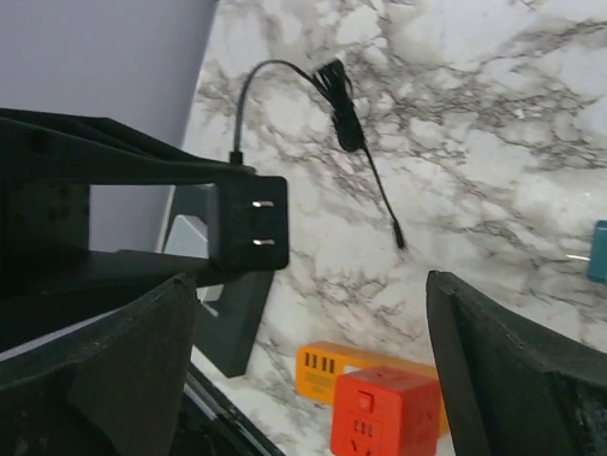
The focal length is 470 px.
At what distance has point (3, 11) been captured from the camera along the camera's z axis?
1.805 ft

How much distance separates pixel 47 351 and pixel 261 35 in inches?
22.10

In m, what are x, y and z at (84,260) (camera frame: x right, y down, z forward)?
(-0.091, 0.014, 0.202)

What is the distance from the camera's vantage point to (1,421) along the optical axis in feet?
0.211

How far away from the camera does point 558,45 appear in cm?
34.0

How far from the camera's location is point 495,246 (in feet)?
1.198

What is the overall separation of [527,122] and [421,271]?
151 mm

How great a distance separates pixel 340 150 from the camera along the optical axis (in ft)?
1.586

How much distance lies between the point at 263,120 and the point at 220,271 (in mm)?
407

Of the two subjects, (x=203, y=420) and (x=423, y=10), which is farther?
(x=203, y=420)

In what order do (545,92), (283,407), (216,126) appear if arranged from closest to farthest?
(545,92) → (283,407) → (216,126)

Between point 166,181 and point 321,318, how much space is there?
33.5 centimetres

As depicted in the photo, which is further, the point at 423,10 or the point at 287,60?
the point at 287,60

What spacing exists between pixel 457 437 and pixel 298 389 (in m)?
0.365

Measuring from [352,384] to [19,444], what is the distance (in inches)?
11.77

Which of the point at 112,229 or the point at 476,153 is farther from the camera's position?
the point at 112,229

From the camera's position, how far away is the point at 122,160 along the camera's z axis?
171 millimetres

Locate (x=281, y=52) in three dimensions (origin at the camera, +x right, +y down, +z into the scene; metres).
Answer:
(-0.025, -0.208, 0.556)

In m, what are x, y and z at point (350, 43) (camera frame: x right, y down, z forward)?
(0.049, -0.191, 0.483)

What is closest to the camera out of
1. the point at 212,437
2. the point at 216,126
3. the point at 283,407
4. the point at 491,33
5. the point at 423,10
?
the point at 491,33

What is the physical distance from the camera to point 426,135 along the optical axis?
0.415 m

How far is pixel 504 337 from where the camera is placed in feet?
0.285

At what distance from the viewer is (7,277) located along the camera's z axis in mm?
178
